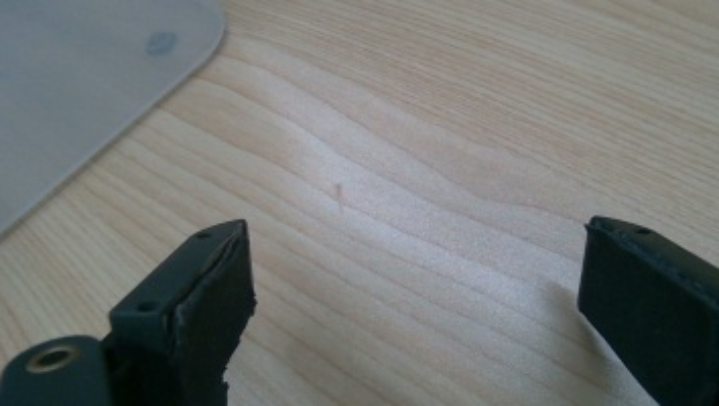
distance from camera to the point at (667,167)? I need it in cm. 12.0 centimetres.
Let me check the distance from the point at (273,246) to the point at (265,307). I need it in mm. 18 millimetres.
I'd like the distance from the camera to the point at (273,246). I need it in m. 0.126 metres.
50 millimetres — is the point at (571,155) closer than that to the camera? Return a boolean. False
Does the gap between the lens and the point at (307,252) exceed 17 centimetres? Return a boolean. False
